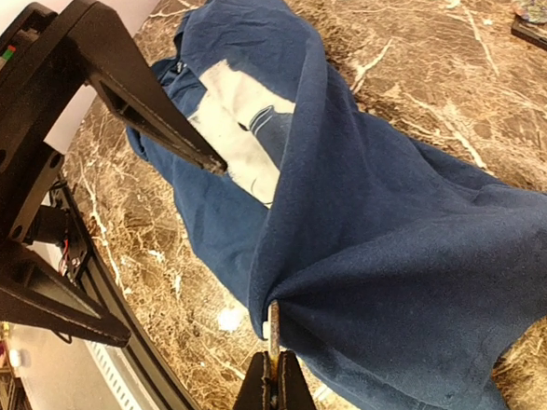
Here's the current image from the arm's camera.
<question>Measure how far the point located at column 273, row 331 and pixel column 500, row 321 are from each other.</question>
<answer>6.3 inches.</answer>
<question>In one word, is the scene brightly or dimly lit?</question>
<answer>Brightly</answer>
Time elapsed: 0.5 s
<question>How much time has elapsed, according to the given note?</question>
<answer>The elapsed time is 0.5 s.</answer>
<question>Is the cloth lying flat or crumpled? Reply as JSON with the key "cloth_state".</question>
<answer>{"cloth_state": "crumpled"}</answer>
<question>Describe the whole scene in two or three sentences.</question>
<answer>A piece of dark blue fabric with a white patch lies crumpled on a brown marble-patterned surface. Black gripper parts reach in from the left, and another black gripper at the bottom edge is at the fabric's edge.</answer>
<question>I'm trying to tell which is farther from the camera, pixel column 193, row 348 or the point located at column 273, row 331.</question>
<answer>Pixel column 193, row 348.</answer>
